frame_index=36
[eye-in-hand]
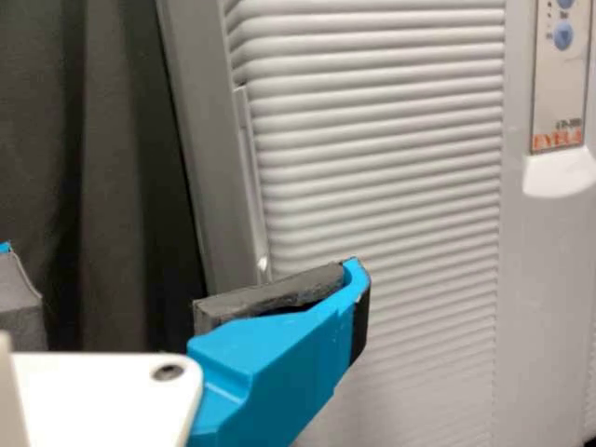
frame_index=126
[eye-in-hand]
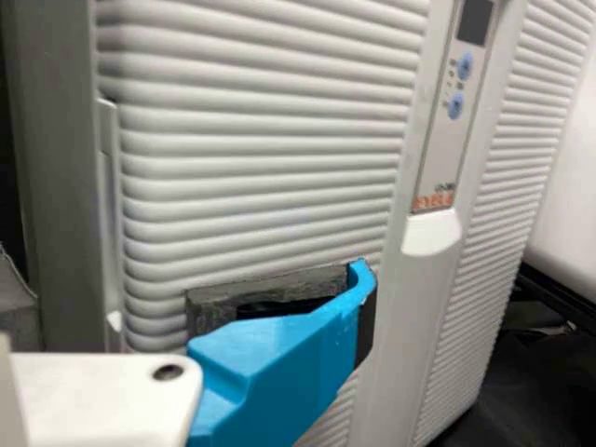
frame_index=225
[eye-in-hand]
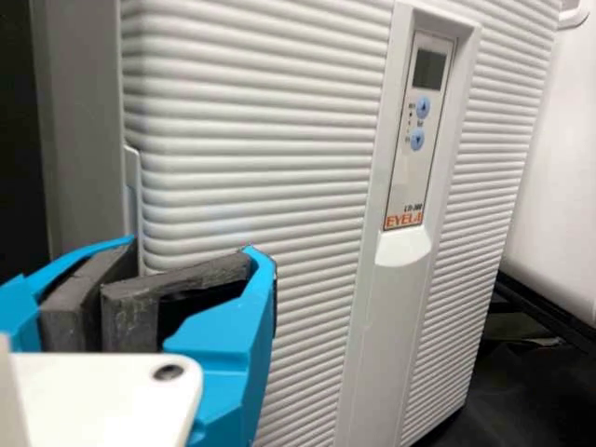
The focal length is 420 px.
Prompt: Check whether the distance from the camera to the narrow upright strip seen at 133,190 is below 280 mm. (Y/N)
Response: Y

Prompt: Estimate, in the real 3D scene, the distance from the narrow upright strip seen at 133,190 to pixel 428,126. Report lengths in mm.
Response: 187 mm

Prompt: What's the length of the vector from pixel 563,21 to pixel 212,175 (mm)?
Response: 361 mm

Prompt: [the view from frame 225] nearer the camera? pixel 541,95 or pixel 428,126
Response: pixel 428,126

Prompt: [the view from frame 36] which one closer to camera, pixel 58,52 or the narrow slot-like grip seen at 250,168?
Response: the narrow slot-like grip seen at 250,168

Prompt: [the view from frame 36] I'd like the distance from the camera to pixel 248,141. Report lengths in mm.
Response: 201 mm

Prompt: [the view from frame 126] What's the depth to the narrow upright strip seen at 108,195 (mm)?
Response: 155 mm

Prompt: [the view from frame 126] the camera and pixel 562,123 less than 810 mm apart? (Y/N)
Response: Y

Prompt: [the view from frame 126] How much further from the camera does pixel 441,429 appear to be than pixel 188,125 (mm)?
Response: 241 mm

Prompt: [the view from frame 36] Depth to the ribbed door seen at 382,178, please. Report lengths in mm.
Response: 198 mm

